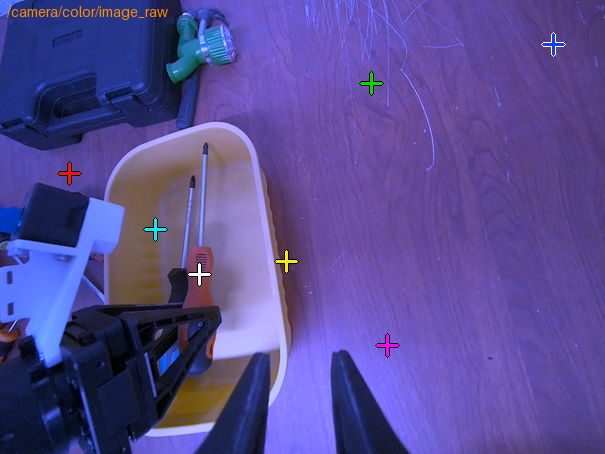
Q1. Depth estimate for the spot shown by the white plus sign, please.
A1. Somewhere near 0.251 m.

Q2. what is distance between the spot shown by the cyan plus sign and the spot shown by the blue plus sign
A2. Around 0.489 m, point to point.

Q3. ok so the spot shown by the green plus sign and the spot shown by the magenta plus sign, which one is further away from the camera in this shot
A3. I'd go with the spot shown by the green plus sign.

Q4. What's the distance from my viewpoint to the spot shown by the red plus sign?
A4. Estimated at 0.356 m.

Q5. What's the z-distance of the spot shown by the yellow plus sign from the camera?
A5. Around 0.276 m.

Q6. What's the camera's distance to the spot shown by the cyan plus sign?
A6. Estimated at 0.303 m.

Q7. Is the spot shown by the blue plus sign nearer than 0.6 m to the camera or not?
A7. yep

